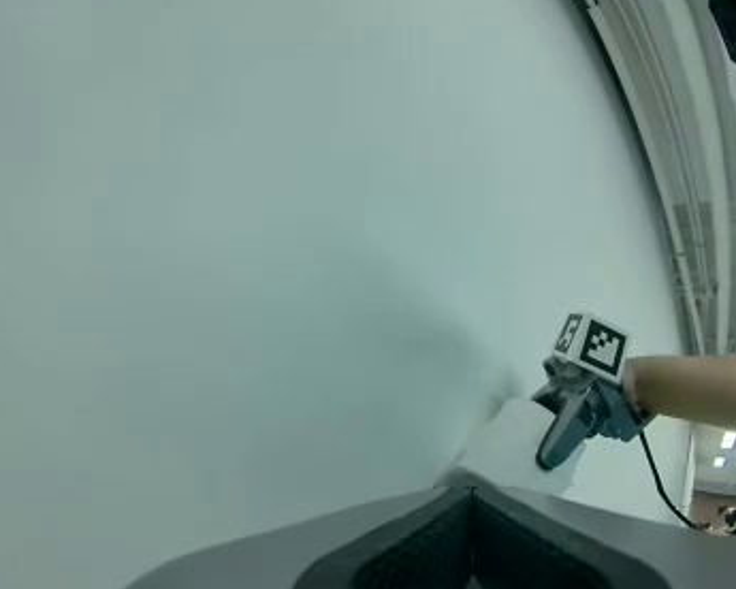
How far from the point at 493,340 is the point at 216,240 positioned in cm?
32.7

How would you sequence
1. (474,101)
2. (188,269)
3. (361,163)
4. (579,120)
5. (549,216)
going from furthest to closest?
(579,120)
(549,216)
(474,101)
(361,163)
(188,269)

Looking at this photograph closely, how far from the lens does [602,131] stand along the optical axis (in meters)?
0.775

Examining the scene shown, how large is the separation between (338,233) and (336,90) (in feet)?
0.472

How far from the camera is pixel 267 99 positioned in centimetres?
26.4

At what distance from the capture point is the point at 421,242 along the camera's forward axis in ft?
1.119

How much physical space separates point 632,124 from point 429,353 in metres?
1.627

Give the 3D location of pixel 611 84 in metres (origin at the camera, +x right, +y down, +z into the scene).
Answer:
(0.902, -0.904, 0.948)

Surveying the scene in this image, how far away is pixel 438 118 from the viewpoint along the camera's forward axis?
1.225 ft

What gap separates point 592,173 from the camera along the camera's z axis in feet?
2.194

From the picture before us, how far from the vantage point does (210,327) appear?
22.8 centimetres

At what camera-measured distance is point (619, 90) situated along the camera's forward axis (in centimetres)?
102.8

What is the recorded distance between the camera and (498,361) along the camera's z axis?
1.287 ft

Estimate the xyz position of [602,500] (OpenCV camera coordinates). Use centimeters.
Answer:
(59.6, 55.6, 59.5)

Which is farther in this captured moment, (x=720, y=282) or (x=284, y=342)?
(x=720, y=282)

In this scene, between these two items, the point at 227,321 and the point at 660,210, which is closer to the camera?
the point at 227,321

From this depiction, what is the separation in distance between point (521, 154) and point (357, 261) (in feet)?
1.213

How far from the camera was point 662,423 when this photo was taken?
43.02 inches

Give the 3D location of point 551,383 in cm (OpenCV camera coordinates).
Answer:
(22.8, 11.2, 35.0)

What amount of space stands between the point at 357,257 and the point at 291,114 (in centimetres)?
13.8

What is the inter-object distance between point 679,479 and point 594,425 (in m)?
3.255

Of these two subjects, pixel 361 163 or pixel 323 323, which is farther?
pixel 361 163

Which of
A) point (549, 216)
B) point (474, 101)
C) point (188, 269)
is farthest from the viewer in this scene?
point (549, 216)
